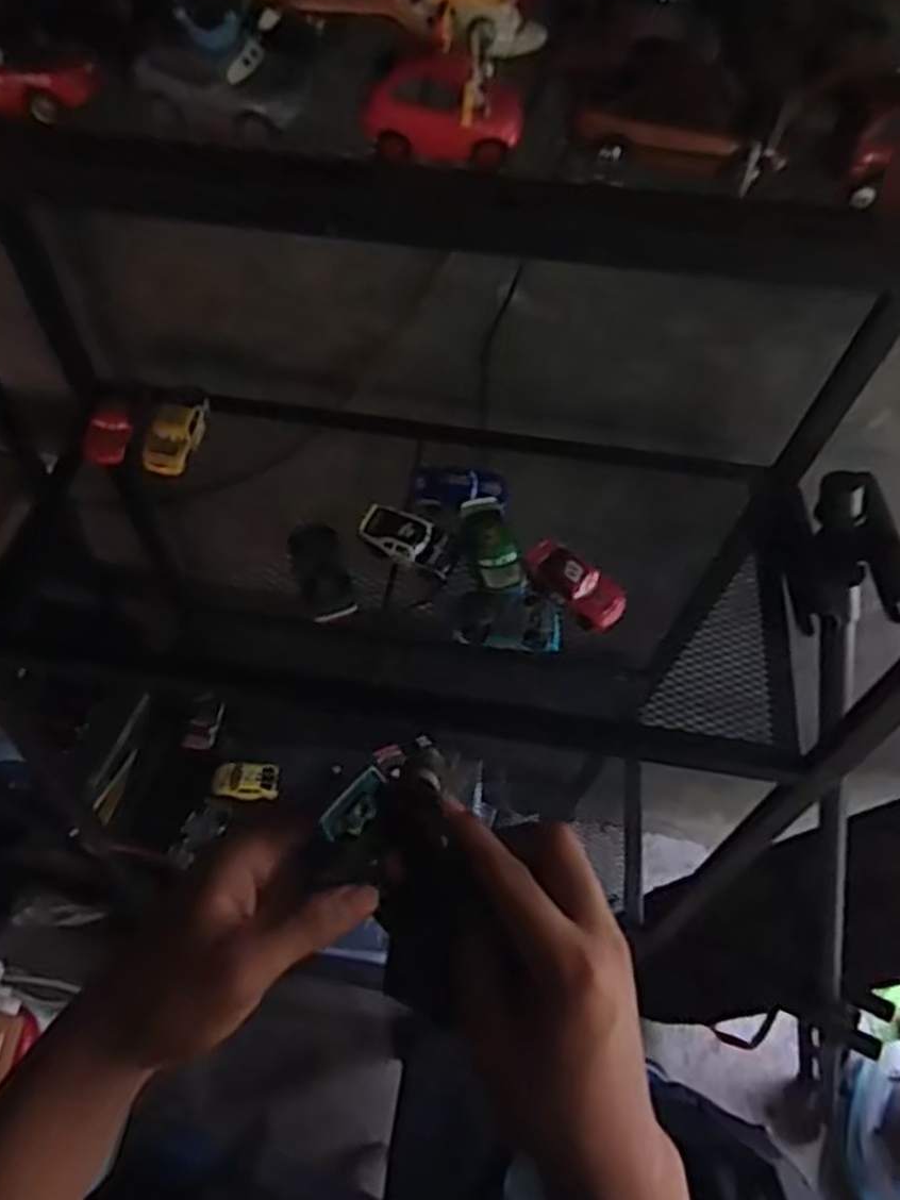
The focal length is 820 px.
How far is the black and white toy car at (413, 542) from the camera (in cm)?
57.3
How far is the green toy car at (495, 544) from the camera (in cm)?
57.0
